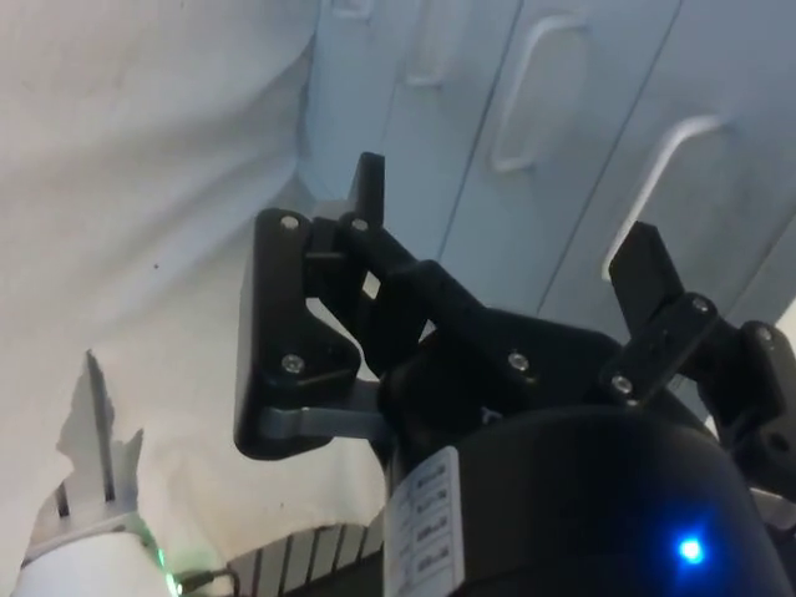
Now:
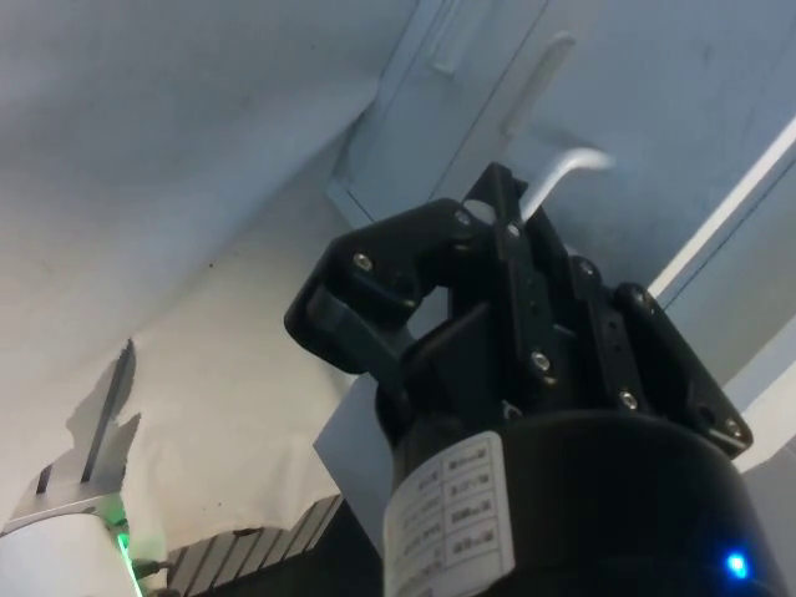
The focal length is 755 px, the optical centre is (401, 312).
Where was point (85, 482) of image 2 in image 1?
[111, 500]
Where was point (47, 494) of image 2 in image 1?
[72, 515]
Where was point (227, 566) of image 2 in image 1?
[318, 560]
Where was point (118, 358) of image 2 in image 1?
[86, 373]
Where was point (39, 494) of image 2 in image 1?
[63, 516]
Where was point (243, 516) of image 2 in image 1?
[314, 514]
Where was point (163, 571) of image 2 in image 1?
[223, 578]
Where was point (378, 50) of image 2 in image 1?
out of view
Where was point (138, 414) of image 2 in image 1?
[141, 430]
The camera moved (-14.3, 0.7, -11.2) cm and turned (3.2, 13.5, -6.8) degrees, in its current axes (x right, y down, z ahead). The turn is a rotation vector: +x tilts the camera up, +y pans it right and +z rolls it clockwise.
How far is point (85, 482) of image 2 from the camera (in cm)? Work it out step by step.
Match in image 1: (111, 500)
Lens distortion: small
Without the rotation = (111, 500) rotated by (-3.2, -13.5, 6.8) degrees = (-152, 522)
Disparity in x = -152 − 85 = -237 px
Pixels from centre = -152 − 401 = -553 px
Depth = (focal length × move right − pixels from centre × move ahead) ÷ disparity = (755 × (-14.3) − (-553) × (-11.2)) ÷ (-237) = (-10796.5 − 6193.6) ÷ (-237) = -16990.1 ÷ (-237) = 71.7 cm
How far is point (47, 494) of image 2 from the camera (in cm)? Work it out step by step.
Match in image 1: (72, 515)
Lens distortion: small
Without the rotation = (72, 515) rotated by (-3.2, -13.5, 6.8) degrees = (-207, 537)
Disparity in x = -207 − 47 = -254 px
Pixels from centre = -207 − 401 = -608 px
Depth = (focal length × move right − pixels from centre × move ahead) ÷ disparity = (755 × (-14.3) − (-608) × (-11.2)) ÷ (-254) = (-10796.5 − 6809.6) ÷ (-254) = -17606.1 ÷ (-254) = 69.3 cm
